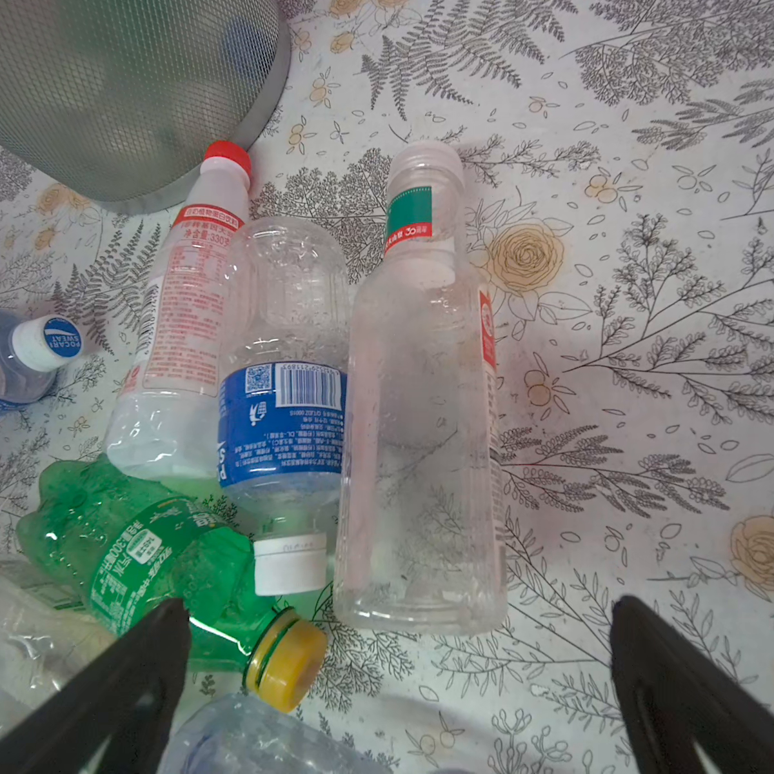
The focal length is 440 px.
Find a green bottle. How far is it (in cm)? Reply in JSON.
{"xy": [121, 538], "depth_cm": 18.9}
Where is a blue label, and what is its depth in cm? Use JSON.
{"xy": [280, 401], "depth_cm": 18.2}
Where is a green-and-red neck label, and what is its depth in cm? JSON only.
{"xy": [409, 216], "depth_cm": 20.4}
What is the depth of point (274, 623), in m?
0.180
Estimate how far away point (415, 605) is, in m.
0.143
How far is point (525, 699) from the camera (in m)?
0.180
